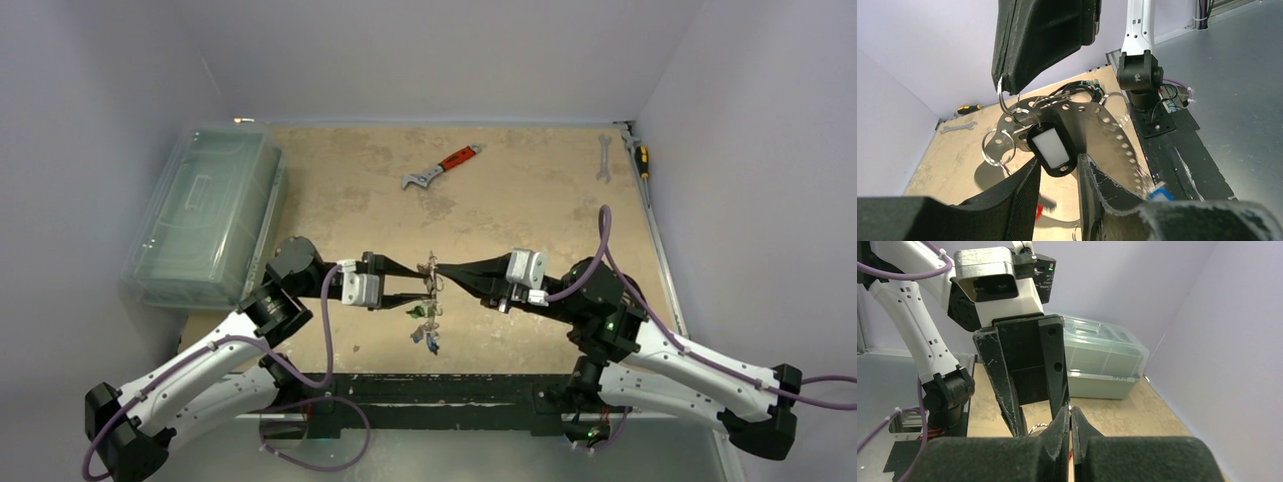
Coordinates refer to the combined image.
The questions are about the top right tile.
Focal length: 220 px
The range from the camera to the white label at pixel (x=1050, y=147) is 0.133 metres.
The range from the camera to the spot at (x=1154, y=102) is 0.488 metres.
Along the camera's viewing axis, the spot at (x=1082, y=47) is 0.732 metres out.
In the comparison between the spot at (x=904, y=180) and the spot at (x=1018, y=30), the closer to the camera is the spot at (x=1018, y=30).
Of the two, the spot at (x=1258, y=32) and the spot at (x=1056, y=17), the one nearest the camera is the spot at (x=1056, y=17).
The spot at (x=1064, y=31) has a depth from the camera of 0.149 metres.
